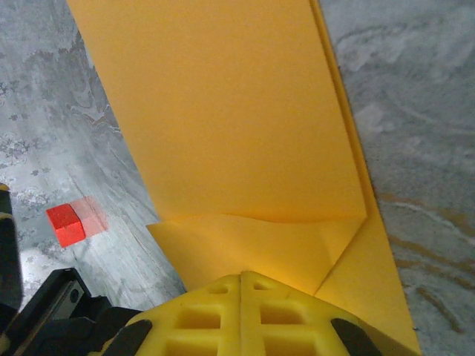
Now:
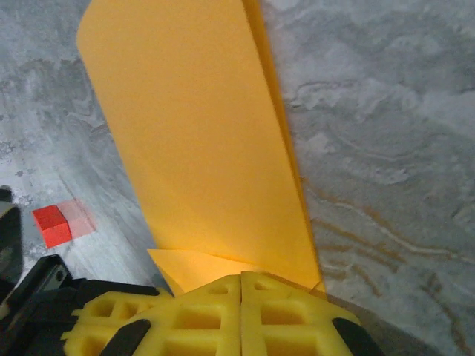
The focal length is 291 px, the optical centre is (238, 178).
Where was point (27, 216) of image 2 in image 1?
[44, 214]
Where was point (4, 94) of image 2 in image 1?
[16, 94]
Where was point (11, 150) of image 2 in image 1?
[26, 150]
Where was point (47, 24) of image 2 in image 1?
[42, 10]
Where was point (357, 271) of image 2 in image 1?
[425, 296]
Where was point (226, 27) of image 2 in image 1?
out of view
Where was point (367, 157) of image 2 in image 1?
[448, 135]
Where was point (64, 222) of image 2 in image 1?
[78, 220]
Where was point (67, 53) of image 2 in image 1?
[64, 40]
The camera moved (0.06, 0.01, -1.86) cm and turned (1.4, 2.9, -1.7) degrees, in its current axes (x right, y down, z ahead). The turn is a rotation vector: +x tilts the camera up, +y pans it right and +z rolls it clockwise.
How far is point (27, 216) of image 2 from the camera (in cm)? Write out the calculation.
Match in image 1: (44, 214)
Lens distortion: small
Corrected for the turn = (44, 214) rotated by (-1.4, -2.9, 1.7) degrees = (20, 216)
Disparity in x = 20 - 27 = -7 px, too small to triangulate
Estimated depth: about 61.0 cm
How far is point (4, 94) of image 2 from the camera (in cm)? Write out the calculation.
Match in image 1: (16, 94)
Lens distortion: small
Corrected for the turn = (16, 94) rotated by (-1.4, -2.9, 1.7) degrees = (-4, 91)
Disparity in x = -4 - 4 = -8 px, too small to triangulate
Estimated depth: about 49.7 cm
